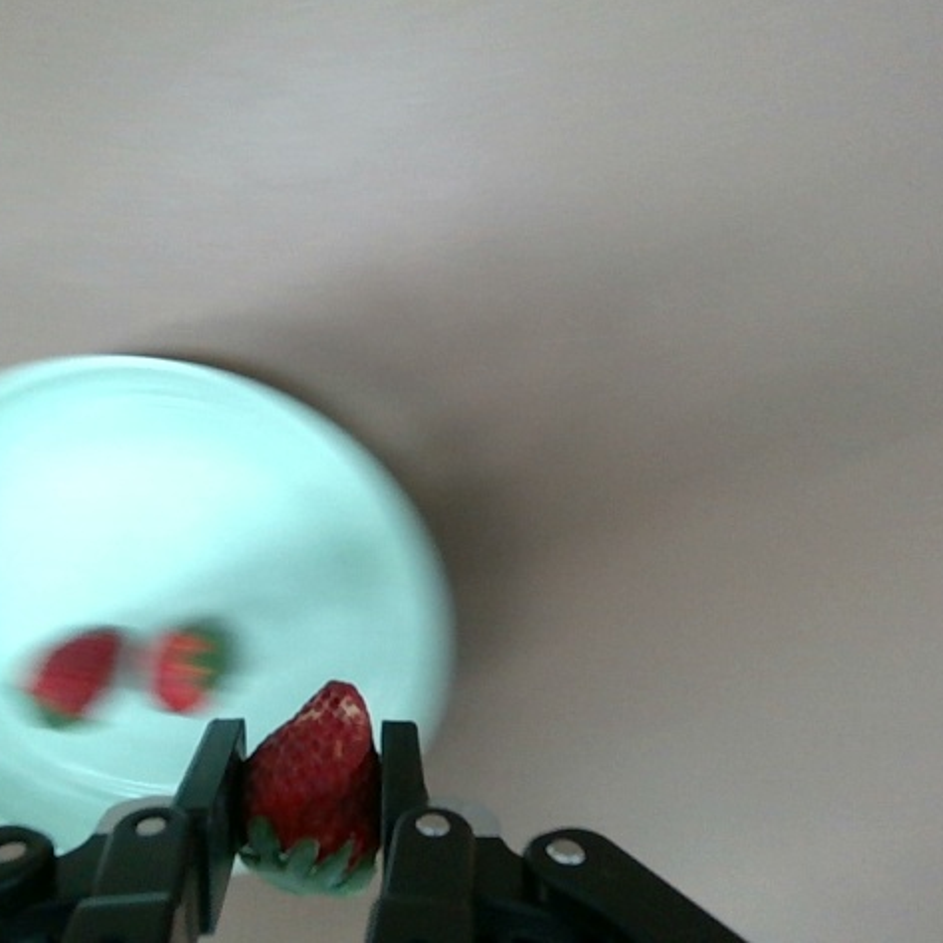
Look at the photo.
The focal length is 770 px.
- Roughly how long would you say the red strawberry at (70, 675) is? I need it in inches. Just the number.
= 1.4
- Grasp planning: width of the red strawberry at (70, 675)? I need it in inches. Just the number.
= 0.9
- What's the distance to the red strawberry at (70, 675) from the camera position? I need it in inches. Just the number.
= 10.3
- Now find how far the mint-green plate at (138, 494) is from the red strawberry at (70, 675). I need it in inches. Just the number.
= 2.6
